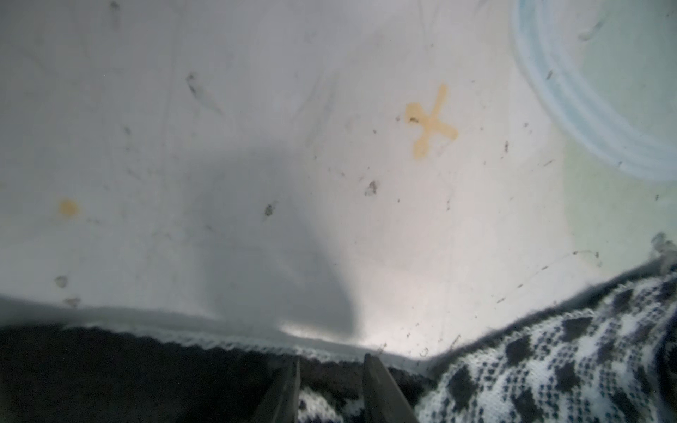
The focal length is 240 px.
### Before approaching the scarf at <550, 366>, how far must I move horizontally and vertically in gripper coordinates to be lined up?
Right 131mm, down 46mm

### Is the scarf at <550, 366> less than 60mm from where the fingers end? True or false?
False

